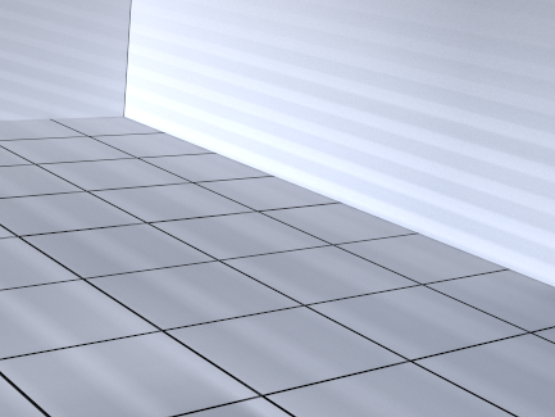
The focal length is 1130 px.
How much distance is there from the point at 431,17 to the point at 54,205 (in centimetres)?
197

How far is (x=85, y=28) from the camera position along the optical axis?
7440mm

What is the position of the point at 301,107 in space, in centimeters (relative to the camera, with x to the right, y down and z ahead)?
(13, -55, 612)

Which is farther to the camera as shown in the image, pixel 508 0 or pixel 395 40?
pixel 395 40

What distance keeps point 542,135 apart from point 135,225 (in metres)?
1.87

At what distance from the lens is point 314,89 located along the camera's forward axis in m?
6.01

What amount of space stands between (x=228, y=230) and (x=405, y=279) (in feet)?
3.07

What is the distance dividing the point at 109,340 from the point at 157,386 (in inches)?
15.7

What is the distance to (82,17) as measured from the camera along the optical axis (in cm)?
741

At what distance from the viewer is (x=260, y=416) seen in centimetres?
336

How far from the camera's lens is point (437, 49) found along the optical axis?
17.1 feet

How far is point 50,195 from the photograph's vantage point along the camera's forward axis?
5.60 m

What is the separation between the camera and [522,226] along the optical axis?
488 cm

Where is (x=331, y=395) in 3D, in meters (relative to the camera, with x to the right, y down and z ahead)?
(0.17, 0.57, 3.53)

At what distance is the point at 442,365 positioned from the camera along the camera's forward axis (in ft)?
12.6

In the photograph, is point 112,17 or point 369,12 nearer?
point 369,12

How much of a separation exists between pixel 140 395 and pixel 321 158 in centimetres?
276

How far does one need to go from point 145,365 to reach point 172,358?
10 cm

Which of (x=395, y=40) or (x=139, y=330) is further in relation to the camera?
(x=395, y=40)

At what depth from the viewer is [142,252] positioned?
15.8 ft

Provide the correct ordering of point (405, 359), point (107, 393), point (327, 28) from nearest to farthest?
point (107, 393), point (405, 359), point (327, 28)

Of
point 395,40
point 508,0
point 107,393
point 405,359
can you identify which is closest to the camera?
point 107,393

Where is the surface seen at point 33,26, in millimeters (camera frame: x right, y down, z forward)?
(-1521, -1150, 7241)
